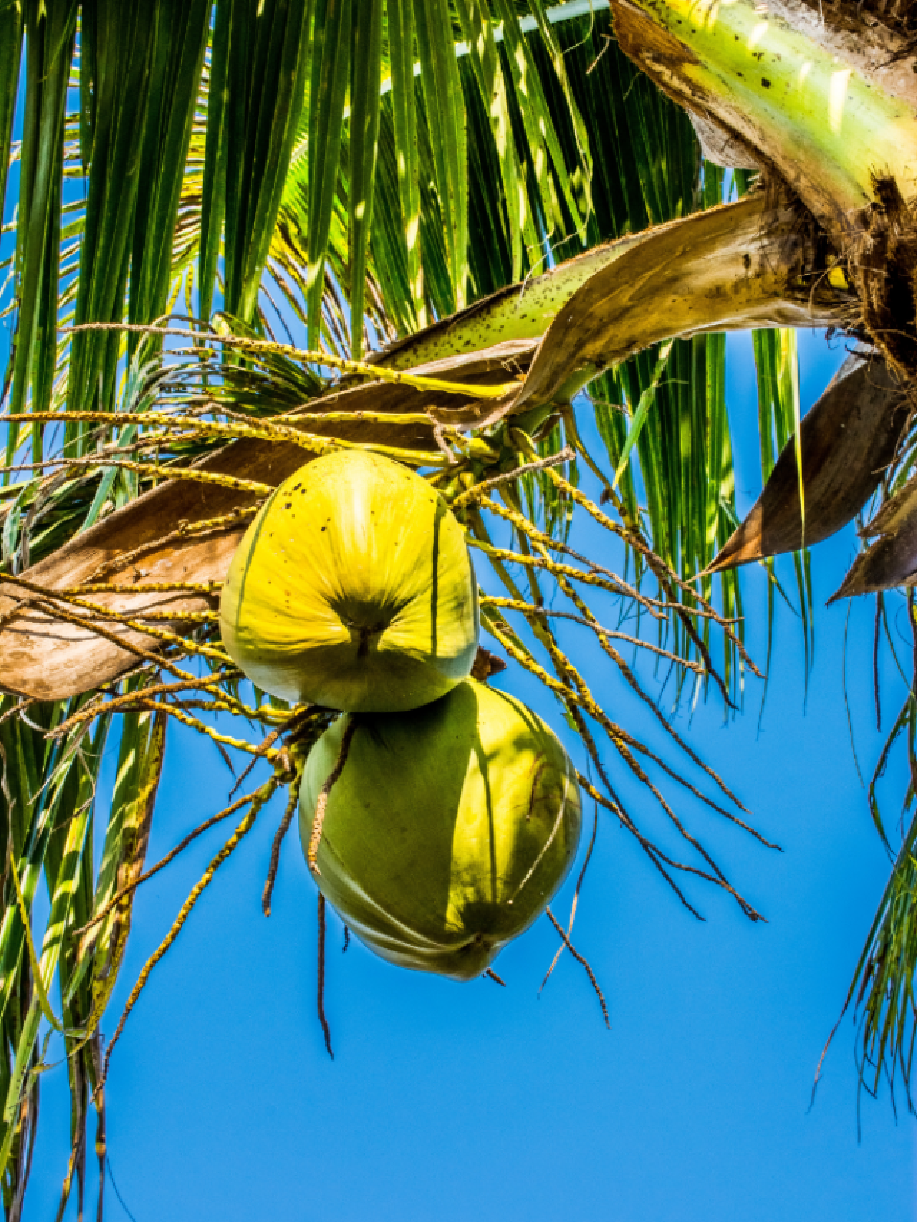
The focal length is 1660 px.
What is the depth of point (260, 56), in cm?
168.1
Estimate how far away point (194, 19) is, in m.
1.64
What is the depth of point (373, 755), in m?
1.23
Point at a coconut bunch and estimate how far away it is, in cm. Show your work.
Position in the image: (410, 725)
Edges: (307, 463), (487, 966)
Size in pixels = √((487 − 307)² + (966 − 463)²) = 534 px
Real size ≈ 39.1 cm
Distance from the camera = focal length × real size ÷ size in pixels = 1660 × 39.1 ÷ 534 = 121.5 cm
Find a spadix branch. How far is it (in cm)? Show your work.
Position in the image: (305, 357)
Edges: (65, 327), (507, 391)
Size in pixels = √((507 − 65)² + (391 − 327)²) = 447 px
Real size ≈ 34.9 cm
Distance from the camera = focal length × real size ÷ size in pixels = 1660 × 34.9 ÷ 447 = 129.6 cm
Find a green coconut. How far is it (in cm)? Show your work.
Position in the image: (443, 827)
Edges: (380, 953), (509, 698)
Size in pixels = √((509 − 380)² + (953 − 698)²) = 286 px
Real size ≈ 21.2 cm
Distance from the camera = focal length × real size ÷ size in pixels = 1660 × 21.2 ÷ 286 = 123.0 cm
